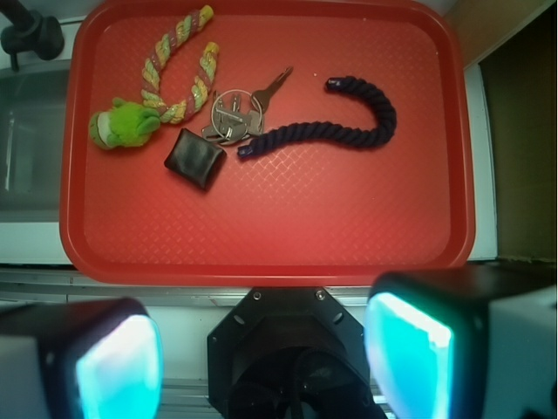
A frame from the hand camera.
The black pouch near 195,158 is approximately 4.6 centimeters in width.
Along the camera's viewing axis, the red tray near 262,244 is 28.4 centimeters out.
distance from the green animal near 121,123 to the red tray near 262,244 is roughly 17.6 centimeters
